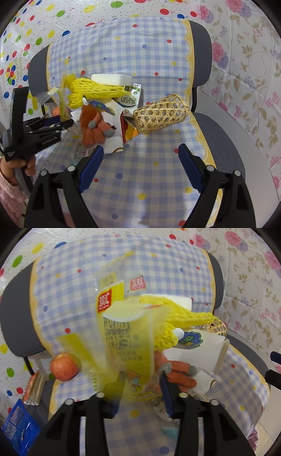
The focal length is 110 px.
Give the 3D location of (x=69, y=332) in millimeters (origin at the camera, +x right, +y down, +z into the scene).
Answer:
(-172, -36, 214)

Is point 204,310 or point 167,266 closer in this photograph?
point 167,266

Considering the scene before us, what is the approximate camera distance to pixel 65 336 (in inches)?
8.53

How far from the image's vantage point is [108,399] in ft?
0.244

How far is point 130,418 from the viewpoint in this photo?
148 mm

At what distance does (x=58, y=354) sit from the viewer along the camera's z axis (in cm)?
23.5

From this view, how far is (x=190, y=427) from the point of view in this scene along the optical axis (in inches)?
1.73

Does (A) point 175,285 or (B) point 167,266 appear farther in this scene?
(A) point 175,285

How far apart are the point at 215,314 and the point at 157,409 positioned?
2.142 ft

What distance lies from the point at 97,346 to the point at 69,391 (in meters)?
0.134

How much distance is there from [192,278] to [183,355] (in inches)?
9.66

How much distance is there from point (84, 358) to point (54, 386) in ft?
0.415

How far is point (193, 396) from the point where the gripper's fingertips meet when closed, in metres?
0.101

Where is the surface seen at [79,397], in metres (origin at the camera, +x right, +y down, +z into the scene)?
(-0.133, 0.108, 0.188)

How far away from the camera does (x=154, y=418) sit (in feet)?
0.480

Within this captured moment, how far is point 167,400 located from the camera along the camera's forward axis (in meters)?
0.080

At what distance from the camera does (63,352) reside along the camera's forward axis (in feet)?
0.773

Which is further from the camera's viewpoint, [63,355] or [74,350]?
[74,350]

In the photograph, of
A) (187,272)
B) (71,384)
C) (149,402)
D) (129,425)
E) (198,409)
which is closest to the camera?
(198,409)

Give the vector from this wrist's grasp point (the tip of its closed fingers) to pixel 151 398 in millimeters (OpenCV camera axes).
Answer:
(18, 53, 40)

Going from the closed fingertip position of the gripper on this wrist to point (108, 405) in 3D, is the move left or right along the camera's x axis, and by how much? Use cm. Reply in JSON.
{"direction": "left", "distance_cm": 2.5}

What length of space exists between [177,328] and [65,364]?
0.249m

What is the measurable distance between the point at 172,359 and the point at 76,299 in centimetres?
24.3

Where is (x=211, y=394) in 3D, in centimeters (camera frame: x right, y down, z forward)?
(14.2, 9.5, 17.2)

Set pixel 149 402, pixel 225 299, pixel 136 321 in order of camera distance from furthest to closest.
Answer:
1. pixel 225 299
2. pixel 149 402
3. pixel 136 321

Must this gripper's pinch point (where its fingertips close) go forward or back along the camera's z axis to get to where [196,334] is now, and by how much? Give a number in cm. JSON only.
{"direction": "forward", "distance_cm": 2.4}

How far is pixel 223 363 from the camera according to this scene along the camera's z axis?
237 millimetres
